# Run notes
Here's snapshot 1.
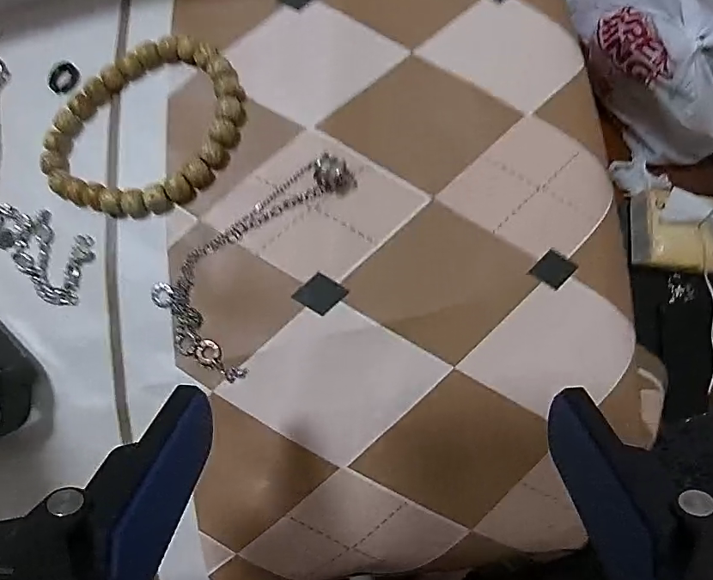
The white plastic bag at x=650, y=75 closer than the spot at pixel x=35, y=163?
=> No
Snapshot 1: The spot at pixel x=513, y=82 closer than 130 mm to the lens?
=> No
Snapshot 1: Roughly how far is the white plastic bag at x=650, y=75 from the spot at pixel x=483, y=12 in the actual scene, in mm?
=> 430
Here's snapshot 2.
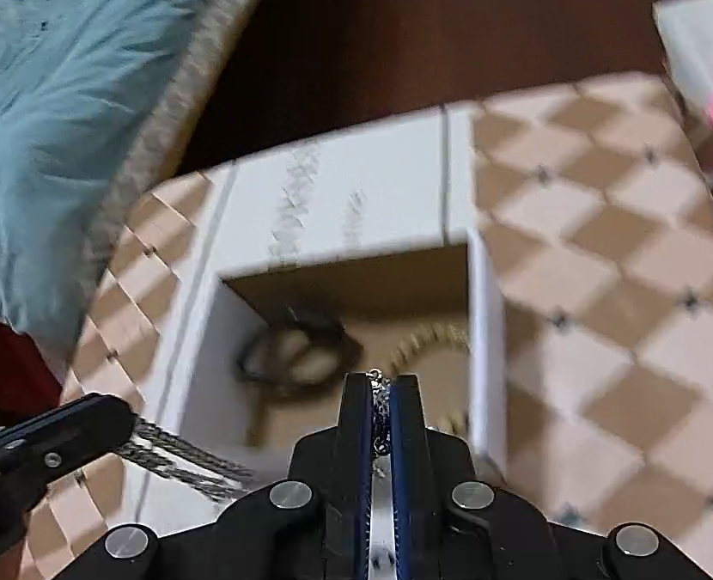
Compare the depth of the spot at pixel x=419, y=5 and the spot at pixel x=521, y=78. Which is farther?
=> spot at pixel x=419, y=5
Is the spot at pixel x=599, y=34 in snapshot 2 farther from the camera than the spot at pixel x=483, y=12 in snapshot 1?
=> Yes
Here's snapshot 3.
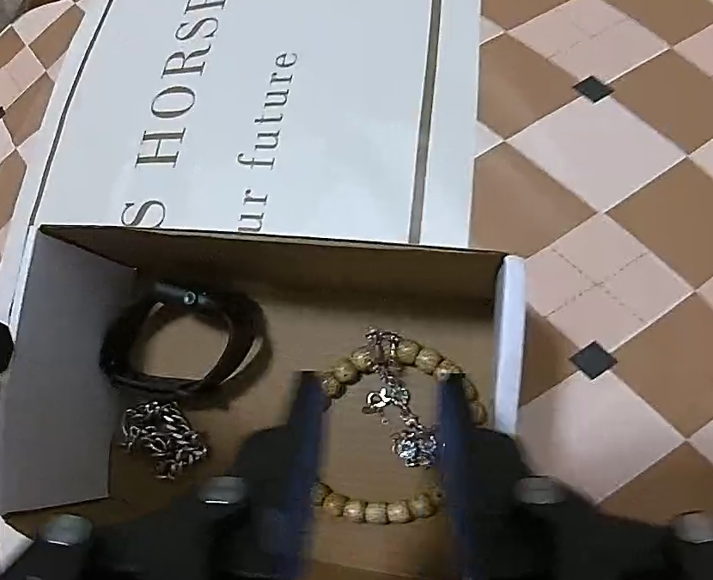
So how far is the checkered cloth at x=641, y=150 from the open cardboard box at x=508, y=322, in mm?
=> 126
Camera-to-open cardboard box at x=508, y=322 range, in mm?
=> 130
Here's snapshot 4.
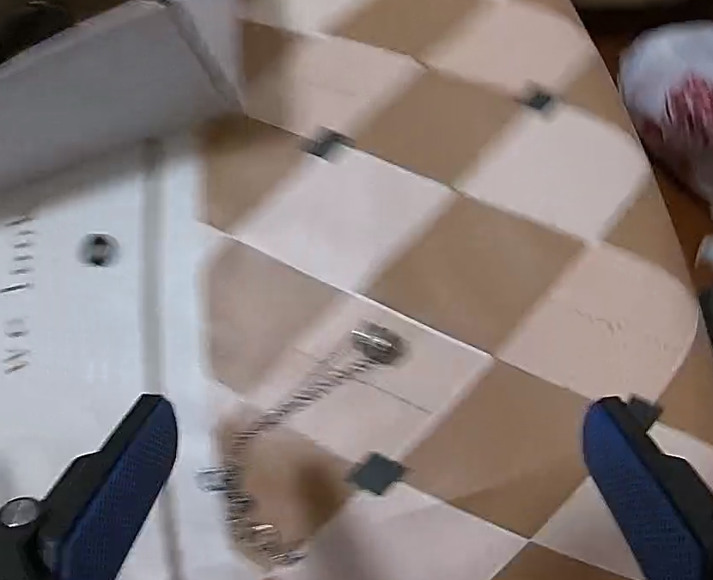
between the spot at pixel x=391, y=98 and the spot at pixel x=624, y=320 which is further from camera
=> spot at pixel x=391, y=98
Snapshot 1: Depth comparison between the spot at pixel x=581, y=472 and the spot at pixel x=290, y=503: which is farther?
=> spot at pixel x=290, y=503
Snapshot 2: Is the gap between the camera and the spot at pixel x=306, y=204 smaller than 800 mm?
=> Yes
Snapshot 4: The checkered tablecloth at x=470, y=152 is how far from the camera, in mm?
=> 184
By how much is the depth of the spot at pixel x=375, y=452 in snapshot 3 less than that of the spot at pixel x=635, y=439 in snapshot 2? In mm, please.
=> 48
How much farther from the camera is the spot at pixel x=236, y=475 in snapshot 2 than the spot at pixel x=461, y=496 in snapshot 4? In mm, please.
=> 68
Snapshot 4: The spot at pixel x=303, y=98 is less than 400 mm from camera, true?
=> Yes
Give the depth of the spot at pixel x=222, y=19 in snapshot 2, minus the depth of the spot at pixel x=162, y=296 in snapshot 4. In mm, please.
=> 712
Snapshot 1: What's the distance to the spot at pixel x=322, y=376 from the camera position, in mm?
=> 177
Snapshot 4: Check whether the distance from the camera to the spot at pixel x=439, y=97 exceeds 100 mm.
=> Yes
